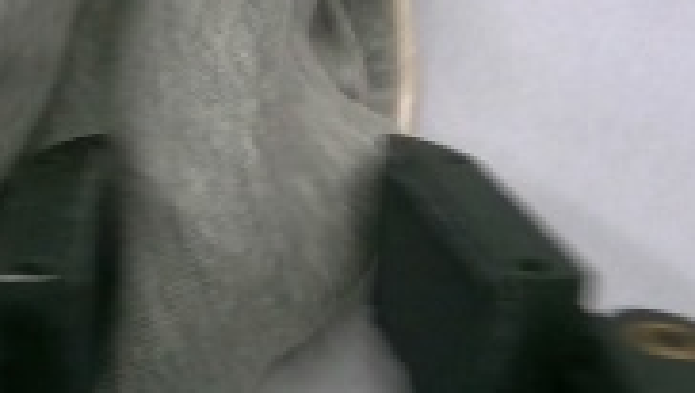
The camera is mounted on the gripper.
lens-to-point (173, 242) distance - 3.2 inches
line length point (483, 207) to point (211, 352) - 1.2 inches
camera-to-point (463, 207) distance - 3.3 inches
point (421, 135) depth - 4.6 inches
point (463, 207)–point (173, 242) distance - 1.1 inches
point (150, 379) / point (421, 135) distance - 2.1 inches
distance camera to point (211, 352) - 3.3 inches
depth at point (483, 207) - 3.3 inches
